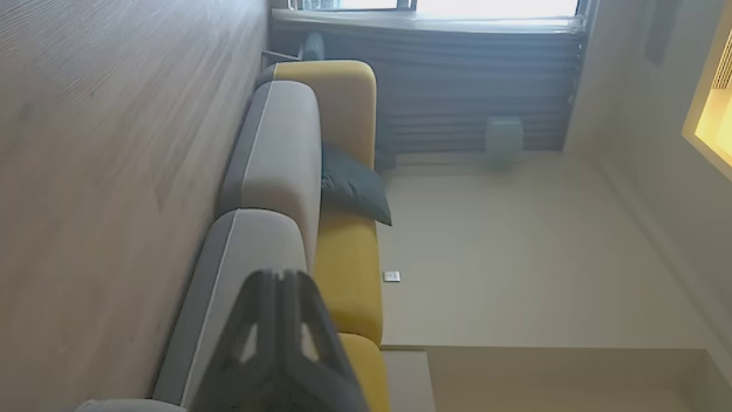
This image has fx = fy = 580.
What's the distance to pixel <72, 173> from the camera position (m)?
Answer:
approx. 0.99 m
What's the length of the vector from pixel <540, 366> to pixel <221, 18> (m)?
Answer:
approx. 2.07 m
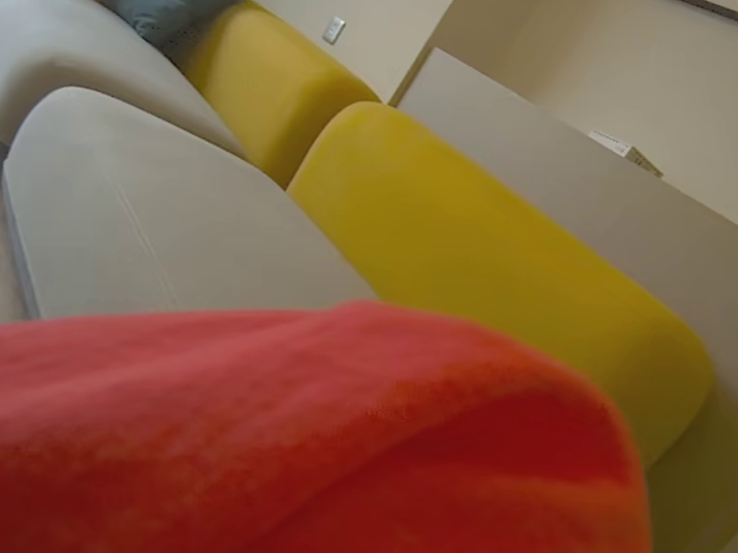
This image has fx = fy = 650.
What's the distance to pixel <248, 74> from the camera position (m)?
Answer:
approx. 1.89 m
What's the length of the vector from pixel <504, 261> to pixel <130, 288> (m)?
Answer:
approx. 0.59 m
